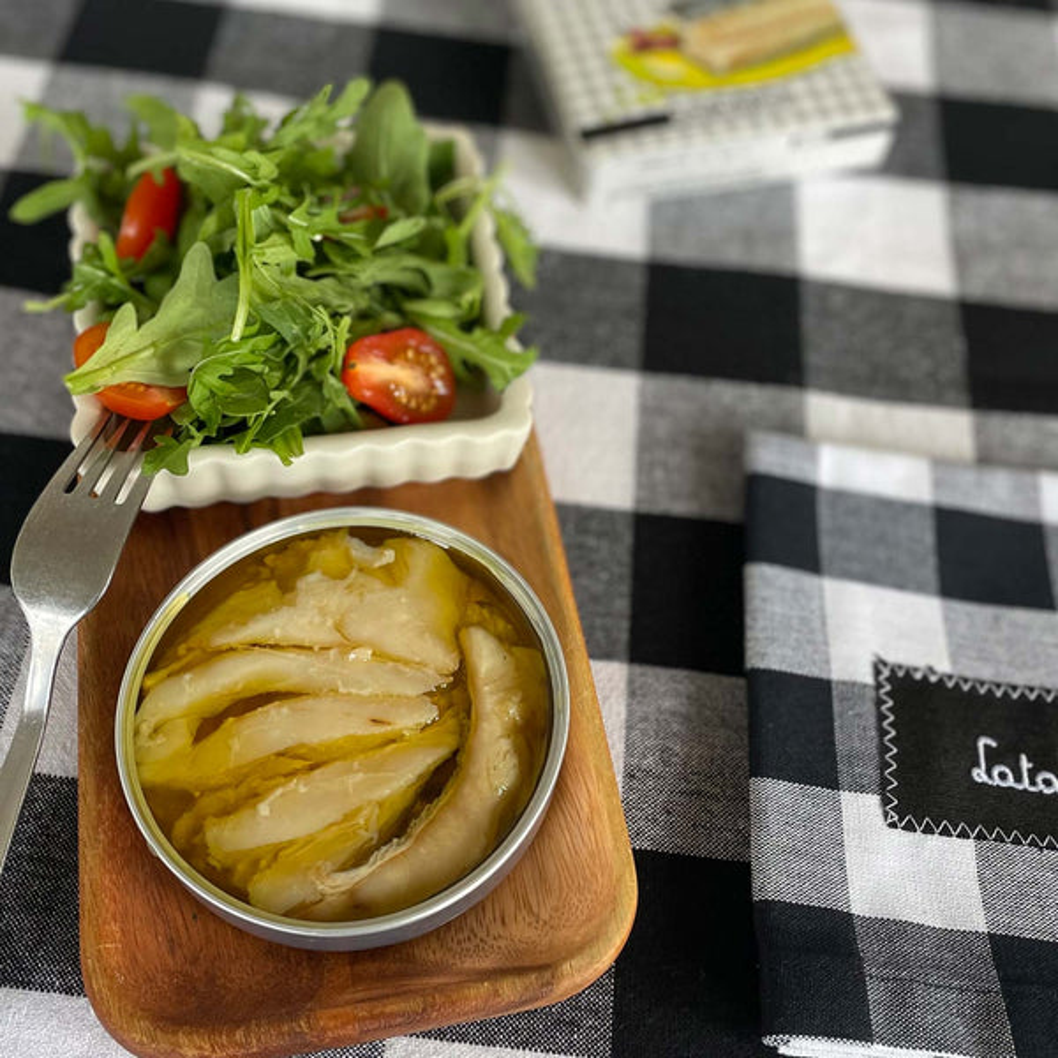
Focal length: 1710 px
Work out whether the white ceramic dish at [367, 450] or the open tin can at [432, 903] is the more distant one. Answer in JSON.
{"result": "white ceramic dish"}
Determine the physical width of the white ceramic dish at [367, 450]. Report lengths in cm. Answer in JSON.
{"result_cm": 9.7}
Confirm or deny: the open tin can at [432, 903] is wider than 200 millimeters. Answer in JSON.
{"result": false}
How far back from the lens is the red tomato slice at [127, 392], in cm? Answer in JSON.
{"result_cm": 34.8}
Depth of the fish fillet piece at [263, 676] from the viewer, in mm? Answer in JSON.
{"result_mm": 327}
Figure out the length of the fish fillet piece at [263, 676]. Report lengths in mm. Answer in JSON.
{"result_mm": 58}
